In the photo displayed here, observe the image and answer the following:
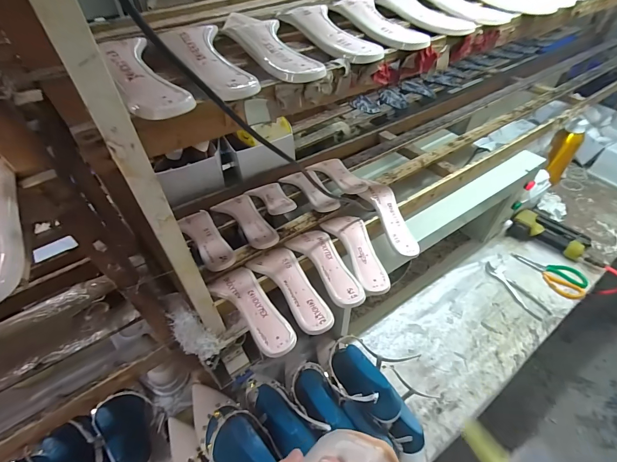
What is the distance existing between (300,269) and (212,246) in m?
0.164

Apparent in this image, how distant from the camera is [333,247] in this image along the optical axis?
551 millimetres

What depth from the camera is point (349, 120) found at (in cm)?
90.5

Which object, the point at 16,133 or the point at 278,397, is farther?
the point at 278,397

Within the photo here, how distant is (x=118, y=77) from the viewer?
29.9 centimetres

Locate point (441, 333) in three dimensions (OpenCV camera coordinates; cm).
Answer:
(33.5, 25.7, 79.1)

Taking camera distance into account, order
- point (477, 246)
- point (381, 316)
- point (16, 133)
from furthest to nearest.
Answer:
point (477, 246)
point (381, 316)
point (16, 133)

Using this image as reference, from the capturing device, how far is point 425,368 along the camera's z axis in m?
0.728

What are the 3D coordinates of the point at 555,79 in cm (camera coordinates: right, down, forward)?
(99.4, -61.2, 127.0)

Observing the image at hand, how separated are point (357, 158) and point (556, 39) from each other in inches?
52.15

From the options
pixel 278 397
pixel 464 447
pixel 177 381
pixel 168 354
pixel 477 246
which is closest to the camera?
pixel 168 354

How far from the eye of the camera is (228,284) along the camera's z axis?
1.650ft

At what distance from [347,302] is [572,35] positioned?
163.5 cm

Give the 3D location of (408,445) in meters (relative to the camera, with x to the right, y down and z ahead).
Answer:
(0.181, 0.390, 0.571)

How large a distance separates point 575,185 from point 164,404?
145.3 cm

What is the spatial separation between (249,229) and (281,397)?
0.973 feet

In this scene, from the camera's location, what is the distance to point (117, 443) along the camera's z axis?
22.41 inches

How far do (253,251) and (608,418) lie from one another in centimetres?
153.9

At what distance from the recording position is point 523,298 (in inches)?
33.34

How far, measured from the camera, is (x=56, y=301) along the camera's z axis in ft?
1.745

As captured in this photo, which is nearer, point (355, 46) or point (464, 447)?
point (355, 46)

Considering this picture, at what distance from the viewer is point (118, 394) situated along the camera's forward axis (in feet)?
1.998

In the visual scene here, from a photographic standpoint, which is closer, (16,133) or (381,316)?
(16,133)
